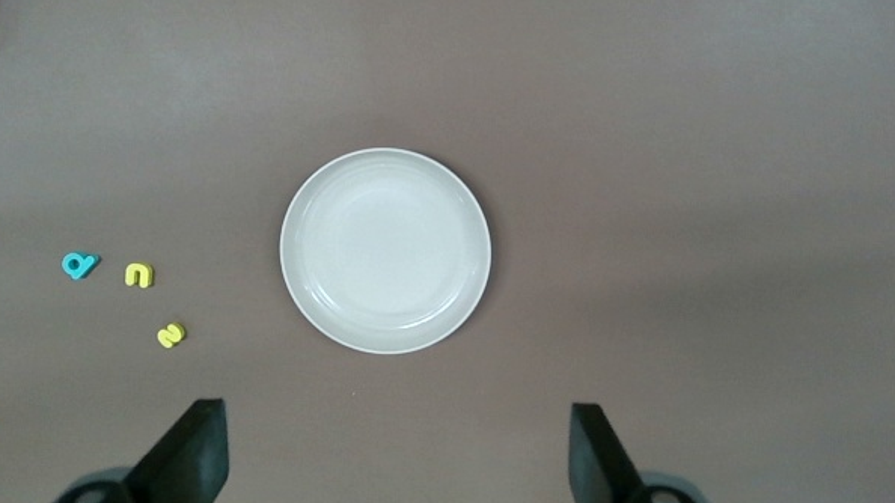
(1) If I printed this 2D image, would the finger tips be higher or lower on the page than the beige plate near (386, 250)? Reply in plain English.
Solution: The finger tips are lower in the 2D image.
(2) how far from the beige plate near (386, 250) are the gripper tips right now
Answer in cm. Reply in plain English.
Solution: Distance from the fingertips to the beige plate near (386, 250): 40.7 centimeters.
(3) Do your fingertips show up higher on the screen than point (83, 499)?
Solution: Yes.
